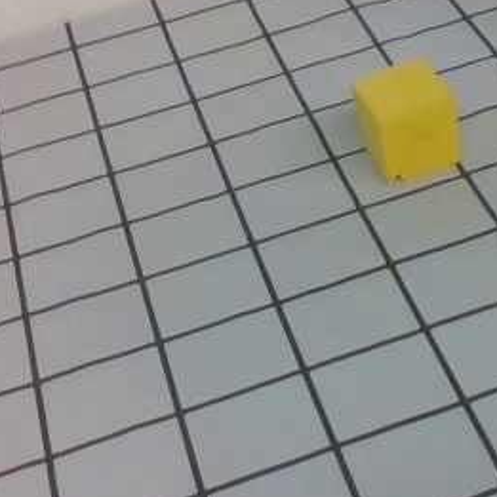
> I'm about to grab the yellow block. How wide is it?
The yellow block measures 43 mm across.
